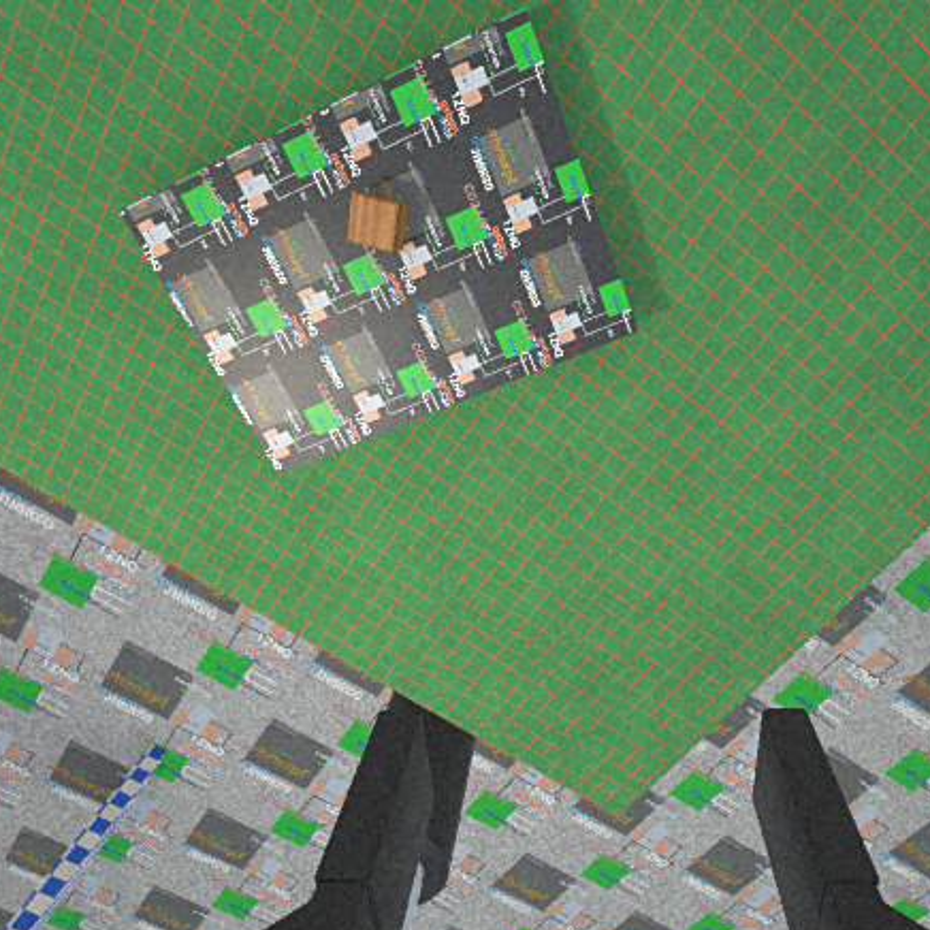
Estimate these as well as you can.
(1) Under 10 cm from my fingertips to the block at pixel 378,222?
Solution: no
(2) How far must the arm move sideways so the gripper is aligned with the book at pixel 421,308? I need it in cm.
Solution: left by 8.1 cm
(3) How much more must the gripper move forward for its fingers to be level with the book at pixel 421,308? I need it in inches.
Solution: 9.3 in
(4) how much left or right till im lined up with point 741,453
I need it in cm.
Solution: right by 8.8 cm
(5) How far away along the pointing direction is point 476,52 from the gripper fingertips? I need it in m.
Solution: 0.238 m
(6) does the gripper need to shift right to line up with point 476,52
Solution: no
